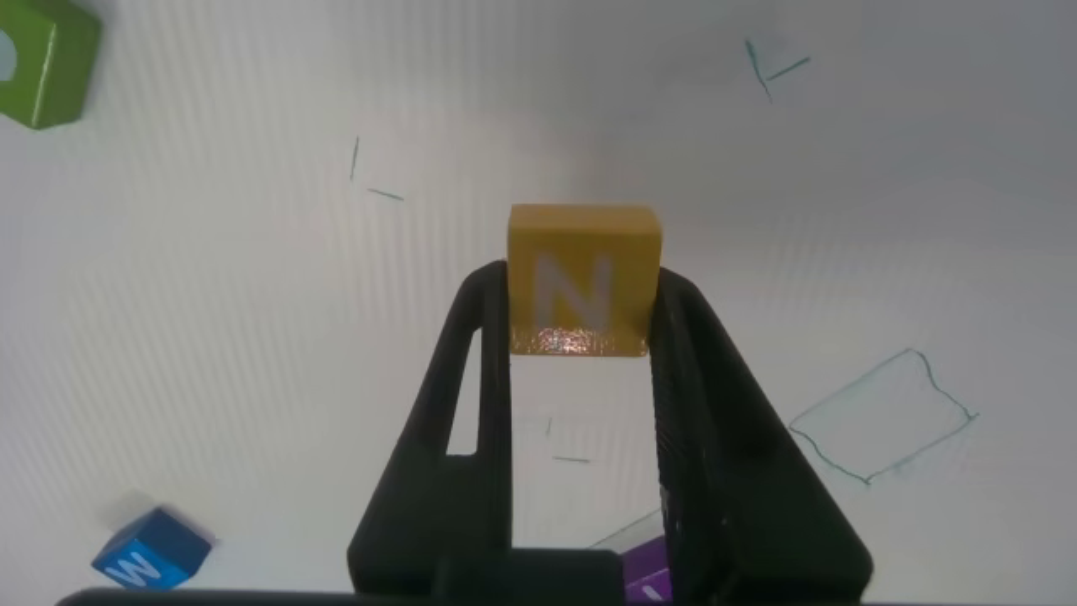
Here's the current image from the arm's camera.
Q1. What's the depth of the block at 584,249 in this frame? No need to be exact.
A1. About 4 in

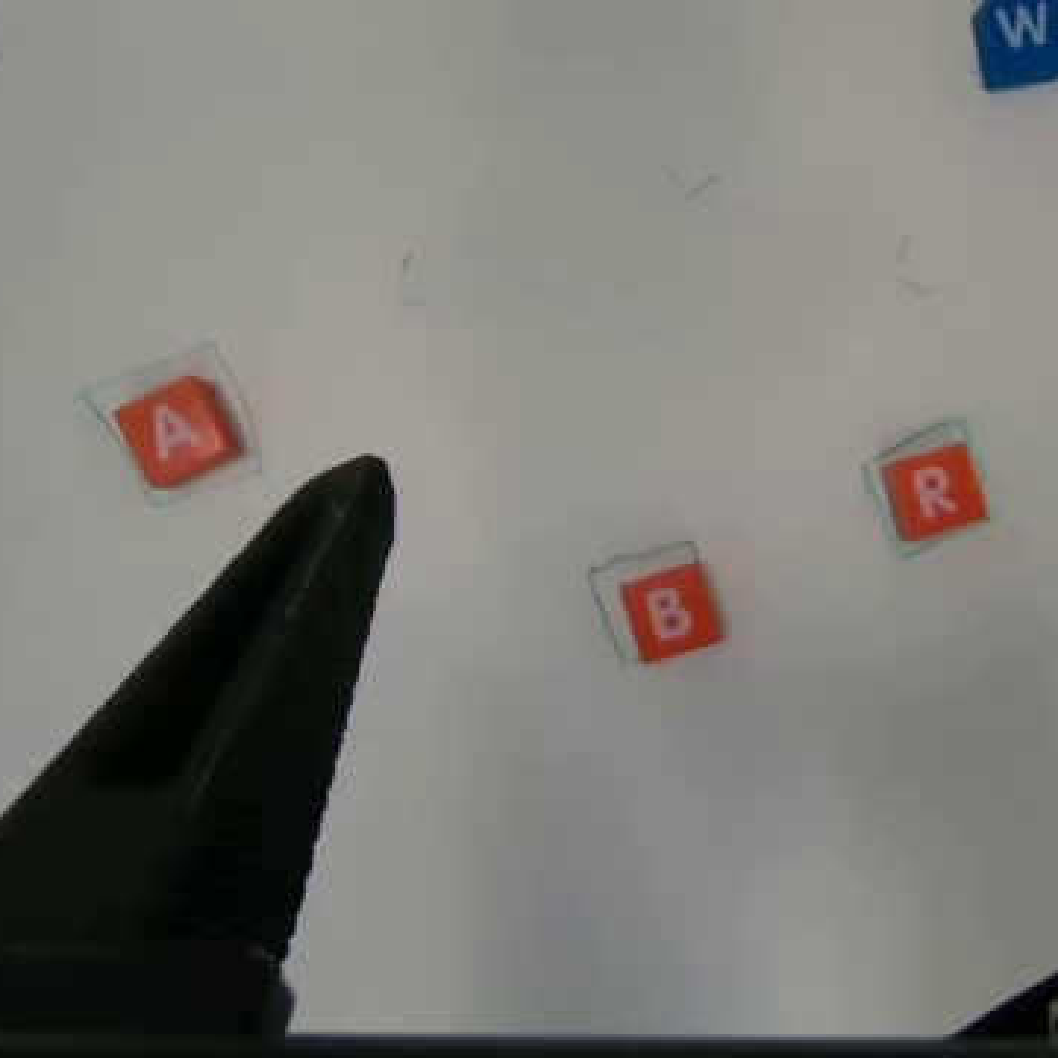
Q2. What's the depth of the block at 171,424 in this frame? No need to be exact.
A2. About 13 in

